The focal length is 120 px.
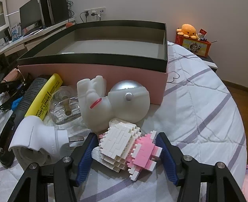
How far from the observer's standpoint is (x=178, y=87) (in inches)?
6.43

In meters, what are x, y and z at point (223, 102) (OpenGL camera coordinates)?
(0.148, -0.001, -0.138)

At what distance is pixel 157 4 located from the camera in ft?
2.81

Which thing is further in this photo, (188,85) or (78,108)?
(188,85)

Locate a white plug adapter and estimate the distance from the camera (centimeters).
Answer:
[35, 141], 7.4 centimeters

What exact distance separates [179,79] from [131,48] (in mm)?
134

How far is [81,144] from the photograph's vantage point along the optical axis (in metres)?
0.11

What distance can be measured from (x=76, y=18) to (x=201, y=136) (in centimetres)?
149.4

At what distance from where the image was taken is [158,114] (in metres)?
0.13

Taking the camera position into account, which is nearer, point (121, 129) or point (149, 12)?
point (121, 129)

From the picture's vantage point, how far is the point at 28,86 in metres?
0.18

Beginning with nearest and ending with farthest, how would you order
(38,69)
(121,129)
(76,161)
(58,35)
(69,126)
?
(76,161)
(121,129)
(69,126)
(38,69)
(58,35)

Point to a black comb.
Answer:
[20,111]

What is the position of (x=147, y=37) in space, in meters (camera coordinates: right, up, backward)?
(0.060, 0.167, -0.286)

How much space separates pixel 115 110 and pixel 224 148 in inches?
4.88

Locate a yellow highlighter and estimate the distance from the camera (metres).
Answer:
(46, 97), 0.134 metres

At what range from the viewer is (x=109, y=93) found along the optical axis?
0.11 metres

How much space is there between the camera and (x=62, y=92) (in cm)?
14.7

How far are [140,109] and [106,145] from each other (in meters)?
0.04

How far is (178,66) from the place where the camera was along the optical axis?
7.98 inches

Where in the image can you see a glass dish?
[65,107]
